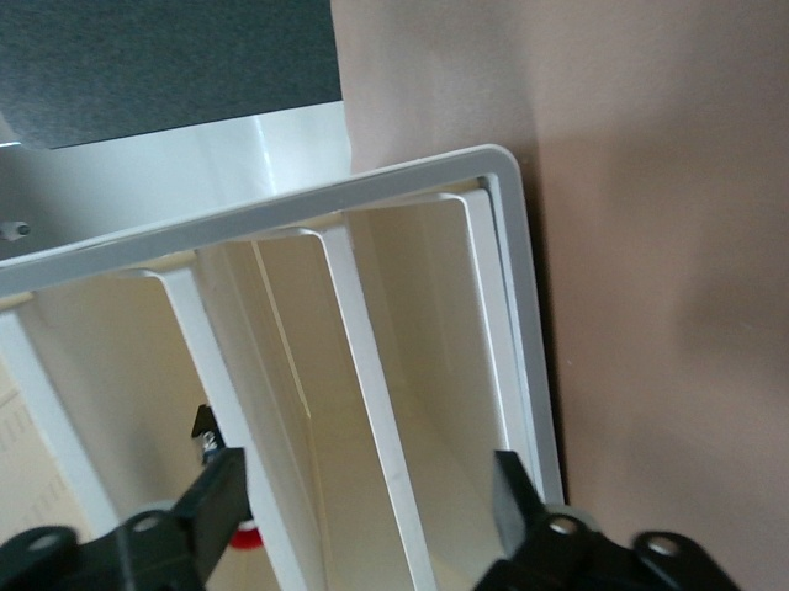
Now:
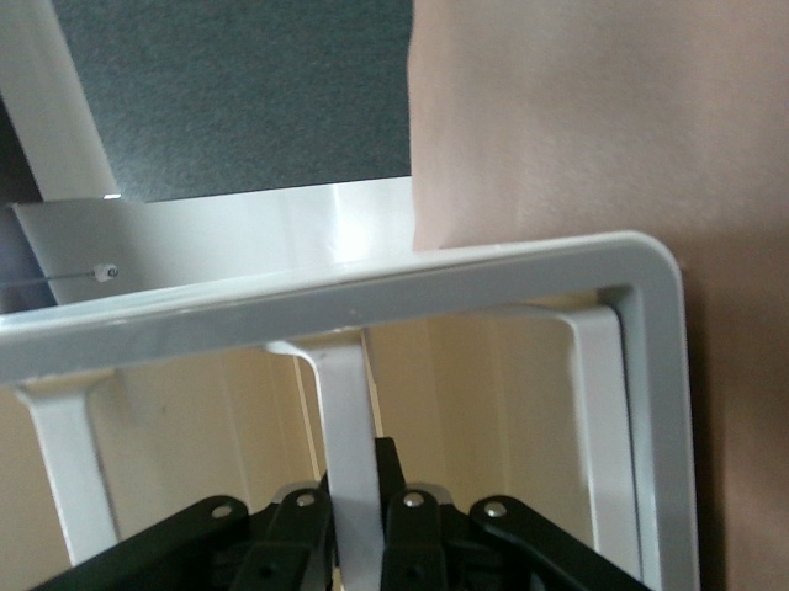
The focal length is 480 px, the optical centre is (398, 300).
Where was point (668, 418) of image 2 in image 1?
[519, 248]
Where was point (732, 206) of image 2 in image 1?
[542, 125]
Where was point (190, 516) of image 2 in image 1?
on the gripper
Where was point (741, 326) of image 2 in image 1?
[551, 193]
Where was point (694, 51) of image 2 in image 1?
[520, 33]
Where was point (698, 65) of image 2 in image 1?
[522, 43]
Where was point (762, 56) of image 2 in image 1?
[545, 43]
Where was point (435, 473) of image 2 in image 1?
[391, 338]
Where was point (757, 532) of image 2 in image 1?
[565, 303]
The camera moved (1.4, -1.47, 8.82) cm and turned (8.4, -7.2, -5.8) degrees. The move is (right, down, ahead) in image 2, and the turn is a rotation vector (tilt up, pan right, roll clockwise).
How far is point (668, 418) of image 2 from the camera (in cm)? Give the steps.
Same point in image 1: (519, 248)
Lens distortion: small
Corrected for the turn = (519, 248) rotated by (-8.4, 7.2, 5.8) degrees = (586, 334)
Parallax in y = 334 - 418 = -84 px
Pixels from centre = 334 - 300 = 34 px
Depth = (focal length * move down - pixels from centre * move ahead) / parallax = (480 * (-1.47) - 34 * 8.82) / (-84) = (-705.6 - 299.88) / (-84) = -1005.48 / (-84) = 12.0 cm
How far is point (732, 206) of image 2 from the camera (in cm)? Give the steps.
Same point in image 1: (542, 125)
Lens distortion: small
Corrected for the turn = (542, 125) rotated by (-8.4, 7.2, 5.8) degrees = (617, 213)
Parallax in x = 617 - 732 = -115 px
Pixels from centre = 617 - 398 = 219 px
Depth = (focal length * move right - pixels from centre * move ahead) / parallax = (480 * 1.4 - 219 * 8.82) / (-115) = (672 - 1931.58) / (-115) = -1259.58 / (-115) = 11.0 cm
